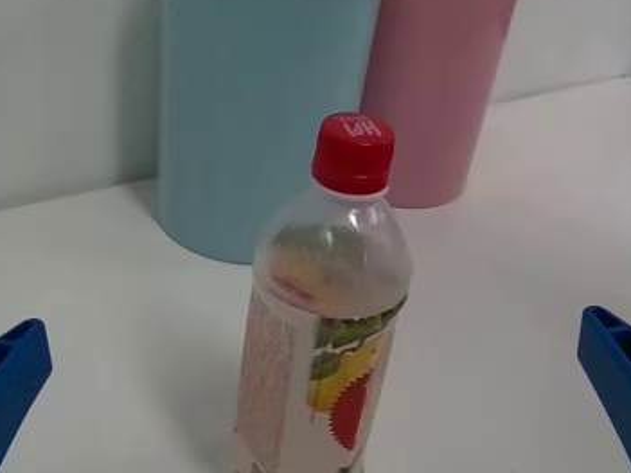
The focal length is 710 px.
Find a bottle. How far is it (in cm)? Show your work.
Position in the image: (328, 294)
Edge pixels: (249, 314), (390, 342)
Size in the image = √((390 - 249)² + (342 - 314)²) = 144 px
True size ≈ 6.1 cm
Distance from the camera = focal length × true size / size in the image = 710 × 6.1 / 144 = 30.1 cm
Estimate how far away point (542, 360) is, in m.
0.48
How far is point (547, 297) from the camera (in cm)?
54.6
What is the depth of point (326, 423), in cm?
30.5
